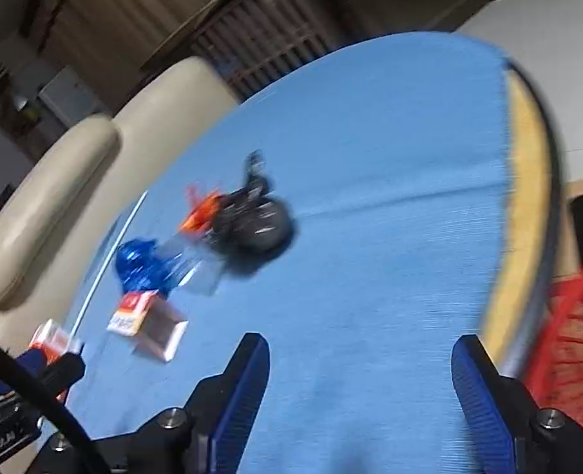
depth check: the spot at <206, 126> beyond the spot at <346, 259>? Answer yes or no.
Answer:
Yes
depth check: the spot at <460, 229> beyond the spot at <208, 104>? Answer yes or no.
Answer:
No
depth check: the spot at <407, 385> beyond the spot at <235, 39>? Answer yes or no.
Answer:
No
Depth estimate for the spot at <363, 321>, please. Measure in inches. Just the number.
Answer:
9
